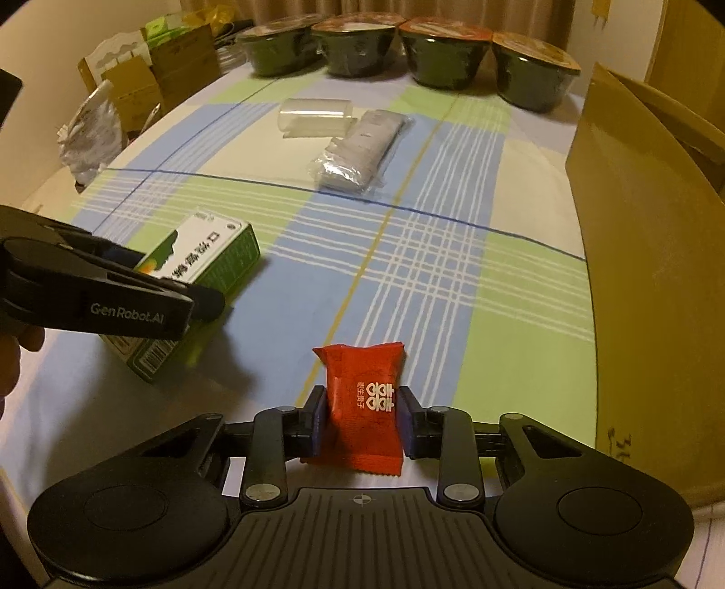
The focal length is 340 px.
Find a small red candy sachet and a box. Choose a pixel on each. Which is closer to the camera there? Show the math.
Small red candy sachet: at (361, 438), depth: about 13.3 cm
Box: at (212, 250), depth: about 19.4 cm
Comparison: 13.3 < 19.4
Closer to the camera: small red candy sachet
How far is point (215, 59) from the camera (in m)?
0.987
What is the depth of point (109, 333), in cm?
9.4
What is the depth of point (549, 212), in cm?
25.1
